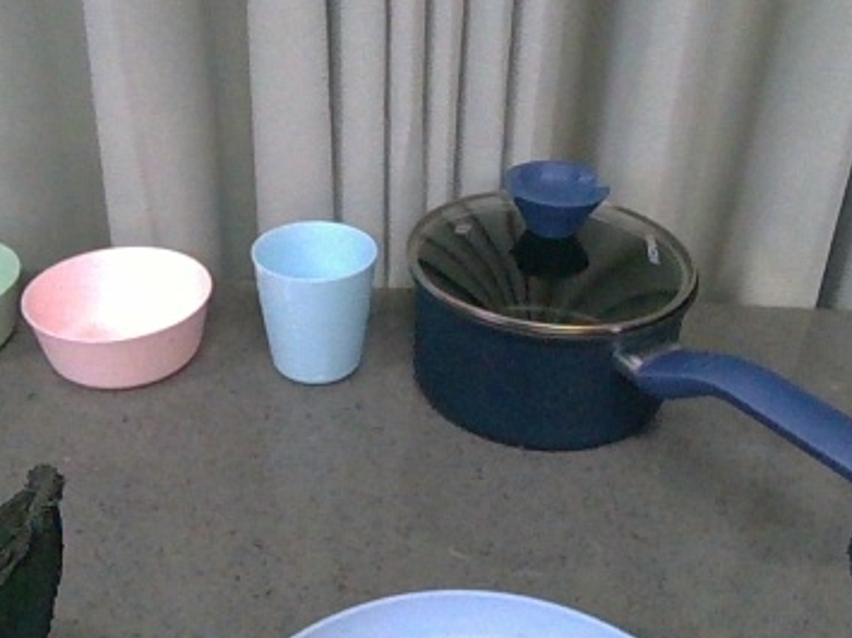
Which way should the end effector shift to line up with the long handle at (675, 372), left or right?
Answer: Right.
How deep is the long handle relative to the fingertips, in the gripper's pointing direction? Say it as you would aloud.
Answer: Three hundred sixteen millimetres.
